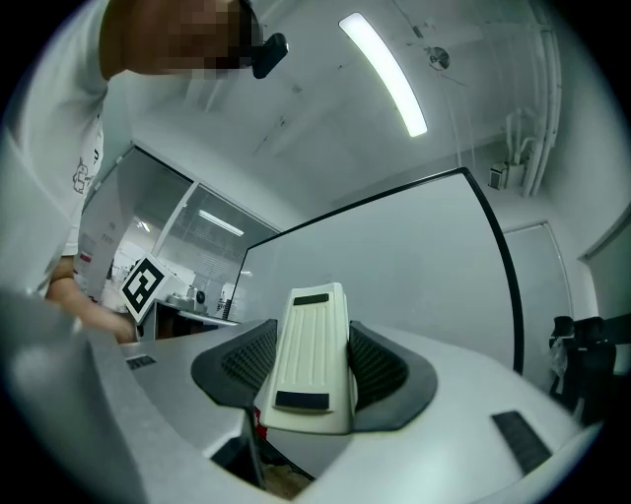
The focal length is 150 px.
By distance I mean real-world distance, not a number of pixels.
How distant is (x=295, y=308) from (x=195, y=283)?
65.47 inches

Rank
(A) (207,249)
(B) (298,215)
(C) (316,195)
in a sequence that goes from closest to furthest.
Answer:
(A) (207,249) < (B) (298,215) < (C) (316,195)

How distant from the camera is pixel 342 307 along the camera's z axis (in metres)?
0.11

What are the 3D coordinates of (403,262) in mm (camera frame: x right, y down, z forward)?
(200, 26, 315)

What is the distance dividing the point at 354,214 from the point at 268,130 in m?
2.57

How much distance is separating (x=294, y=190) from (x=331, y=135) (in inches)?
43.61

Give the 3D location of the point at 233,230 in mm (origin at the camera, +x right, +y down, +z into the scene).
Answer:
(-992, -243, 1626)

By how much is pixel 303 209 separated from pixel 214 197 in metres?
1.47

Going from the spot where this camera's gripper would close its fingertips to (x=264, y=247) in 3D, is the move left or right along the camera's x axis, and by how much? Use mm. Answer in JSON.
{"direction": "left", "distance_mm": 300}

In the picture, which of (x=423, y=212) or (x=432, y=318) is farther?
(x=423, y=212)

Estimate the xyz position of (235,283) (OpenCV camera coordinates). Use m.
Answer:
(-0.923, 0.360, 1.545)

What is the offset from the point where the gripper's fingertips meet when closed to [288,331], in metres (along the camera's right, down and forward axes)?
(-0.013, 0.004, -0.009)

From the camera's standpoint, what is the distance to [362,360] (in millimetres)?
75

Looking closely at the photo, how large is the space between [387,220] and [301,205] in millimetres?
2369

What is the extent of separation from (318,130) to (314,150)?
34.8cm

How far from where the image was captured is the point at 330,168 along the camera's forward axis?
98.56 inches

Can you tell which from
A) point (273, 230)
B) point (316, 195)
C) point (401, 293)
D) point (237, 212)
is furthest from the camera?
point (316, 195)

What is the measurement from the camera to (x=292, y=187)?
2.50 meters

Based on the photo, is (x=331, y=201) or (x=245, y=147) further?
(x=331, y=201)

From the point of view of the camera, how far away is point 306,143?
2.14 m

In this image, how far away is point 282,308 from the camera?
0.52 meters

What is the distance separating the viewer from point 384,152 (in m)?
2.04

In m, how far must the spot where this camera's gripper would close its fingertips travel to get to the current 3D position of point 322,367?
0.04

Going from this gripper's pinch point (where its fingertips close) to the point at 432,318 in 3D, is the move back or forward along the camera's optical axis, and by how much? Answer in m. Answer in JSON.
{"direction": "forward", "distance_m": 0.123}

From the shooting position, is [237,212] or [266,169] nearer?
[237,212]

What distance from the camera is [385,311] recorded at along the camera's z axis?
0.30 m

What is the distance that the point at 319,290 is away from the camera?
119 millimetres
